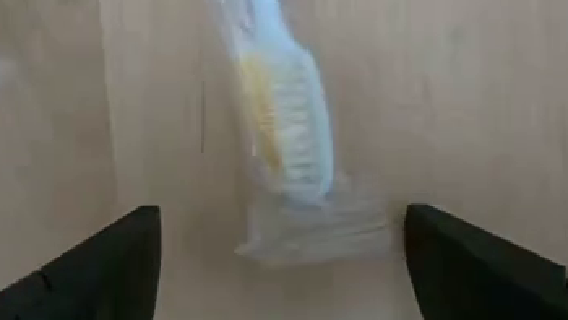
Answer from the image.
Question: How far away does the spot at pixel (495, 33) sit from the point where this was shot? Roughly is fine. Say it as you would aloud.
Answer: ten centimetres

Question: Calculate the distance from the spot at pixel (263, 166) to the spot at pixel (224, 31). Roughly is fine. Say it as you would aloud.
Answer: three centimetres

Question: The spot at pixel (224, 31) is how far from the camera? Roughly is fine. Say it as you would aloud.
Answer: ten centimetres

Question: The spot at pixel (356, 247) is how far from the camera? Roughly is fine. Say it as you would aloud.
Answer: eleven centimetres

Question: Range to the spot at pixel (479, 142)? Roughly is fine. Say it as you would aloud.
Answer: ten centimetres

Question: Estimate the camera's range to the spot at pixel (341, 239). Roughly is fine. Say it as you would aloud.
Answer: eleven centimetres

